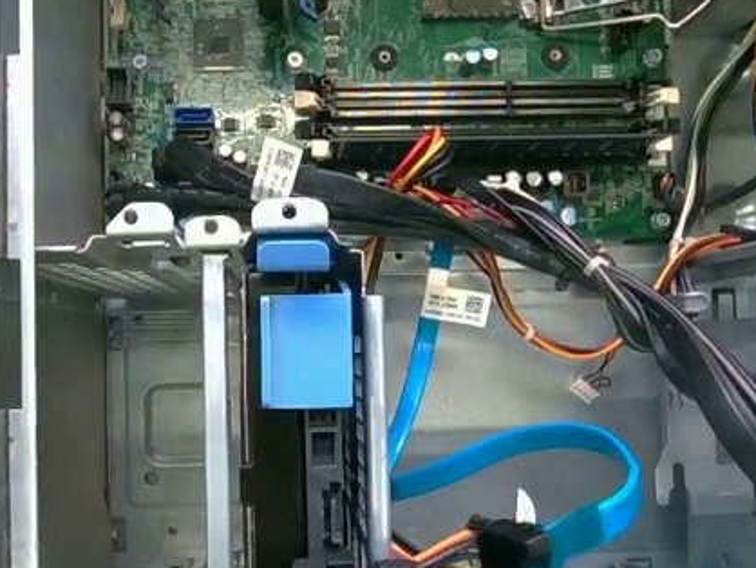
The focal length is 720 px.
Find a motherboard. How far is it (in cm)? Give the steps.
Location: (335, 15)
Edge pixels: (107, 56), (666, 56)
Apparent size = 666 − 107 = 559 px
Real size ≈ 24.3 cm
Depth = focal length × real size ÷ apparent size = 720 × 24.3 ÷ 559 = 31.3 cm
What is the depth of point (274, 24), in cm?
30.8
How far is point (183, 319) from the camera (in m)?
0.317
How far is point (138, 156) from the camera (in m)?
0.306
